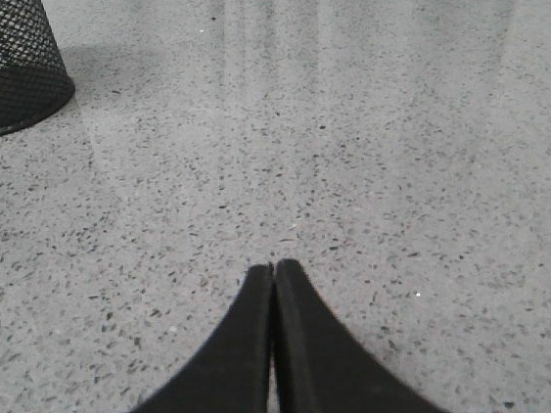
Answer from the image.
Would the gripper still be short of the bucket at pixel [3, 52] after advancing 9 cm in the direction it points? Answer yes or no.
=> Yes
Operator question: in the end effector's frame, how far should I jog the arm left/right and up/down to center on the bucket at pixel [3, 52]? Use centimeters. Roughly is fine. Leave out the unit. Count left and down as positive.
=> (14, -4)
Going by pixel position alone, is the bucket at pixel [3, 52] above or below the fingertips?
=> Above
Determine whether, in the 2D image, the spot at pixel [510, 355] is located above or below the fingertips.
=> Below
